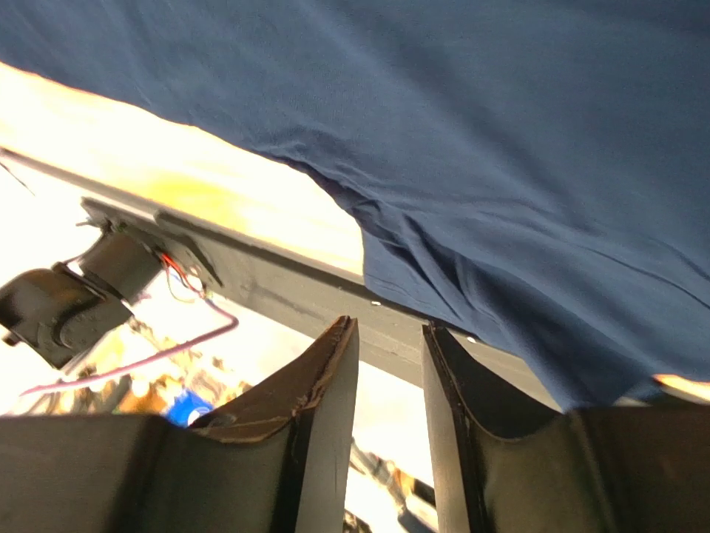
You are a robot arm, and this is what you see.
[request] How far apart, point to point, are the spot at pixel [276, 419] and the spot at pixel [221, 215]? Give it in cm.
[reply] around 31.7 cm
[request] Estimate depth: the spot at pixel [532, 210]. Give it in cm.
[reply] around 17.5 cm
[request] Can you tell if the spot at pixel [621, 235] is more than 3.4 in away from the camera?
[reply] yes
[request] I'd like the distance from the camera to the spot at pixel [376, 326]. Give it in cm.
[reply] around 35.9 cm
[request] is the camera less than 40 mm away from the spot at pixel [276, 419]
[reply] no
